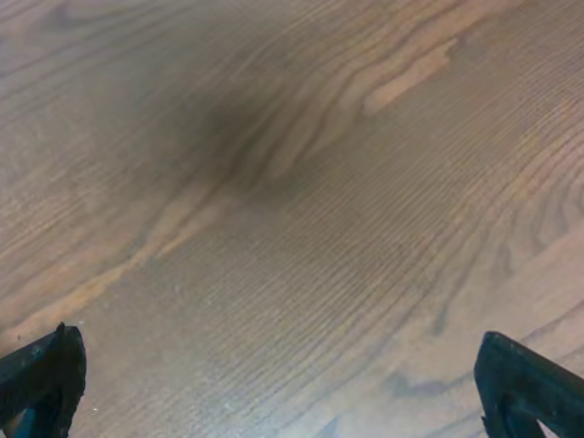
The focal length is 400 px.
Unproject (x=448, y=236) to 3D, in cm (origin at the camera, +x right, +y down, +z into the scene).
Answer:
(13.0, 1.5, 33.2)

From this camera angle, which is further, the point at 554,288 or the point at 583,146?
the point at 583,146

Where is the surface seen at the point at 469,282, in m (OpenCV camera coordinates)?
(0.142, 0.051, 0.322)

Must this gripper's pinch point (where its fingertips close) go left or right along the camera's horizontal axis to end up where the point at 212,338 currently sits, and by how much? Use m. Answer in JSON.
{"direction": "left", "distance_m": 0.059}

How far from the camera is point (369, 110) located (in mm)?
363

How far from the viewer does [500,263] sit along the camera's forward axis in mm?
326

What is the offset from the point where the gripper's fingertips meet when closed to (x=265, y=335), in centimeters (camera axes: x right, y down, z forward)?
(-1.7, 5.6, 21.4)

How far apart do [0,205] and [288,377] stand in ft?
0.947

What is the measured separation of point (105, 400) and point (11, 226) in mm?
169

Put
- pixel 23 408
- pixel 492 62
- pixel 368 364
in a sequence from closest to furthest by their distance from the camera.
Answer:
pixel 23 408 → pixel 368 364 → pixel 492 62

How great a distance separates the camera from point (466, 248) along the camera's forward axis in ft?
1.079

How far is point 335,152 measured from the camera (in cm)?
35.1

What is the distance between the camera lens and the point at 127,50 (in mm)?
379

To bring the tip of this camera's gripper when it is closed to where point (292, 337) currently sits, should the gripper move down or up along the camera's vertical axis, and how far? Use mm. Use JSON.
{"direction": "down", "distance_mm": 58}

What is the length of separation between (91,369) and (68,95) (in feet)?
0.818

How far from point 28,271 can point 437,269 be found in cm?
33.8

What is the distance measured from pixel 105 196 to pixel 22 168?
0.084 m

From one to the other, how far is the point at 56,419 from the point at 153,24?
39.6 cm

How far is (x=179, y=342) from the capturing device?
1.007 ft

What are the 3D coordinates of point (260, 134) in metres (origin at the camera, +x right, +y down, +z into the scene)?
(-0.028, -0.076, 0.356)

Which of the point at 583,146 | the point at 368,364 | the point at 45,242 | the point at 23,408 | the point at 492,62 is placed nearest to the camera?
the point at 23,408

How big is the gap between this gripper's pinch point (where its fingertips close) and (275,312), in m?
0.222

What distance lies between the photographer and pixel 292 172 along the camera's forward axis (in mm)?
346

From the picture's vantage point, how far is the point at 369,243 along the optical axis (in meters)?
0.329

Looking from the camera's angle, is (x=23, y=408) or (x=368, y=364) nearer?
(x=23, y=408)

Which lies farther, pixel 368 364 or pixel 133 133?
pixel 133 133

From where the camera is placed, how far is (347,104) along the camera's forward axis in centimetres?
36.5
